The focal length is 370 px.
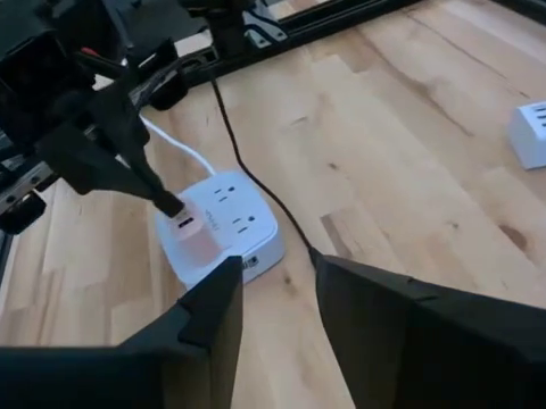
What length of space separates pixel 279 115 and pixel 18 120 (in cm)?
31.1

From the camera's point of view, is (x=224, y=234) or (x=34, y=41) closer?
(x=34, y=41)

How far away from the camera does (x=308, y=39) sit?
584 millimetres

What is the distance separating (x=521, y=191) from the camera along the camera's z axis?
1.118 ft

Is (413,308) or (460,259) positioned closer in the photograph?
(413,308)

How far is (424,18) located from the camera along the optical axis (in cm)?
55.6

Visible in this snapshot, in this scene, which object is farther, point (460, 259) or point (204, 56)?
point (204, 56)

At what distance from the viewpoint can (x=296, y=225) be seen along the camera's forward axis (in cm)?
36.4

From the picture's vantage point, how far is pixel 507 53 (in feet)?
1.527

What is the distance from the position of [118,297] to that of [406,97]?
39.7 centimetres

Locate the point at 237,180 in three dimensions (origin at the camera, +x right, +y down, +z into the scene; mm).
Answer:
(-35, -23, 352)

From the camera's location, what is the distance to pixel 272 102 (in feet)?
1.662

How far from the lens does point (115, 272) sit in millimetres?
374

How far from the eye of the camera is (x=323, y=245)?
1.133 ft

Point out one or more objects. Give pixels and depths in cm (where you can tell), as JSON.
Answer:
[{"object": "charger", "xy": [196, 232], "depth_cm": 28.1}, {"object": "black USB cable", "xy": [267, 190]}]

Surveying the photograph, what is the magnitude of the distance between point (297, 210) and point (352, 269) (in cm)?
28.7

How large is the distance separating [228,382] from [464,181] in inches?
13.71

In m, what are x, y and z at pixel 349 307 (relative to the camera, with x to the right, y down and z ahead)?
(0.017, 0.023, 0.083)
